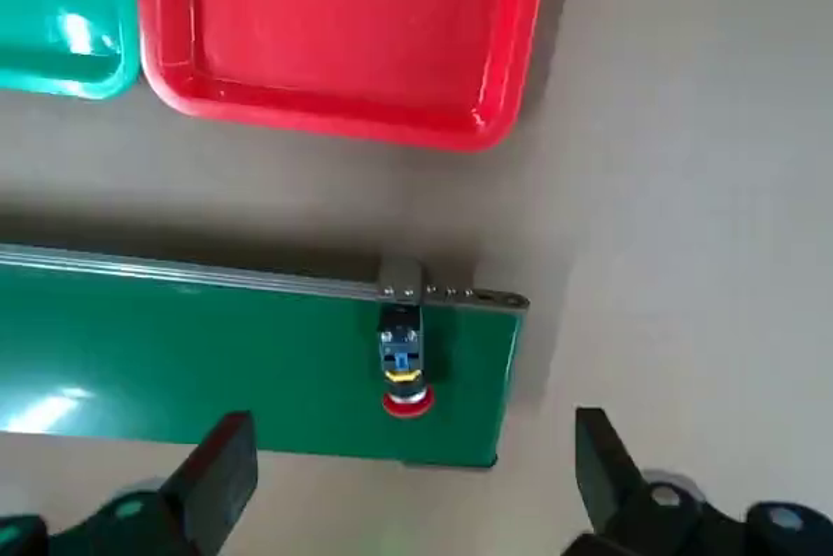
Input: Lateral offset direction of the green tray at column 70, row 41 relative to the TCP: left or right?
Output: left
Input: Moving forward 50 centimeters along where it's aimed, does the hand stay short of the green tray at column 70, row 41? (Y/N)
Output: N
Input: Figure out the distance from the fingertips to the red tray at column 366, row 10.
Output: approx. 313 millimeters
